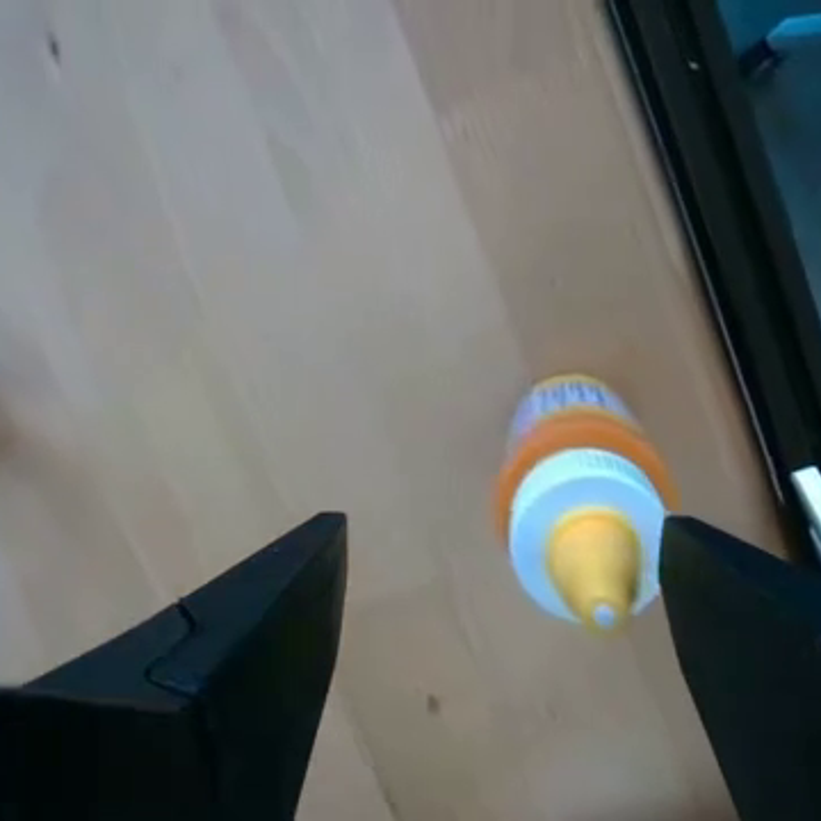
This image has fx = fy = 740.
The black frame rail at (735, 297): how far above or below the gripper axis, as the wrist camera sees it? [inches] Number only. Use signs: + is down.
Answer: -0.7
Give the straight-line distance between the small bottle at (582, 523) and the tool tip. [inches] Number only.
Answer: 0.6
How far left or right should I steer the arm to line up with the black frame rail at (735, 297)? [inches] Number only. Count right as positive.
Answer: 2.8
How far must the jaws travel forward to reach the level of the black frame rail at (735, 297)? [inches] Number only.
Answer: 4.1
